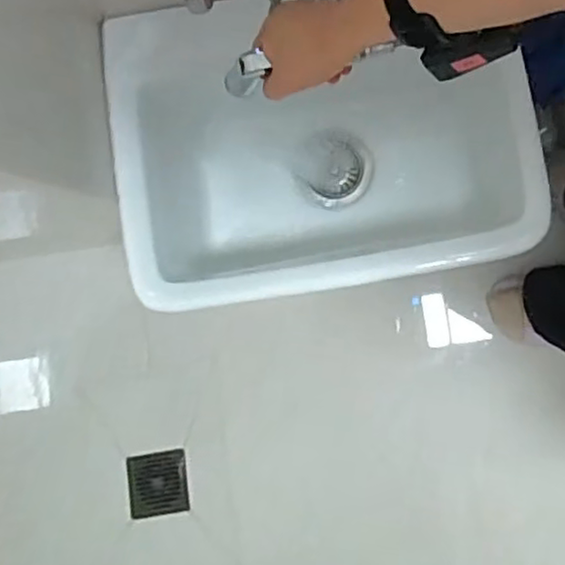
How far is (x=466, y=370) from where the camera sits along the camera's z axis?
1.349 meters

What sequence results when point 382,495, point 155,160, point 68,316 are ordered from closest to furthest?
1. point 155,160
2. point 68,316
3. point 382,495

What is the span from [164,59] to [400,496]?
0.988 meters

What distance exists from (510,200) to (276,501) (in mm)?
772

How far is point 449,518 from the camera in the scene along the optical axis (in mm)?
1462

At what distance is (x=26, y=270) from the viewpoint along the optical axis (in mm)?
1291

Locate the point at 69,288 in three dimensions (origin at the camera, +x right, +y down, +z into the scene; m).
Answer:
(-0.376, -0.004, 1.289)

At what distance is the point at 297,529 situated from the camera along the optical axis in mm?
1434

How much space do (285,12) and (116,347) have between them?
90.4 centimetres

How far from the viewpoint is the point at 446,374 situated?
53.09 inches

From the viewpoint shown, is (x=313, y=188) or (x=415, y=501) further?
(x=415, y=501)

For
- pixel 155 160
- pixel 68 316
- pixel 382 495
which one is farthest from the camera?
pixel 382 495

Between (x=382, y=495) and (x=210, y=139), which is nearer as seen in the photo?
(x=210, y=139)

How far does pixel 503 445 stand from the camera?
142.4 cm

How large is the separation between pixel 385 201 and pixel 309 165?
0.408ft

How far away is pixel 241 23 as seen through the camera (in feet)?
2.886

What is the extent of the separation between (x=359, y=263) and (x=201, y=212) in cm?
30.3

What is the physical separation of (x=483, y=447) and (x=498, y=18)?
1.203 metres

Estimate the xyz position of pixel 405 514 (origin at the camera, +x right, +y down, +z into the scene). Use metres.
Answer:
(0.253, 0.441, 1.442)

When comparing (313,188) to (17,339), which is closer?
(313,188)

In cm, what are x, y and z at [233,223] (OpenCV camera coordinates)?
(-6.5, -9.0, 96.7)

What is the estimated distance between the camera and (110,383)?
1.319 meters

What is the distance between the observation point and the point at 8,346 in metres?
1.321
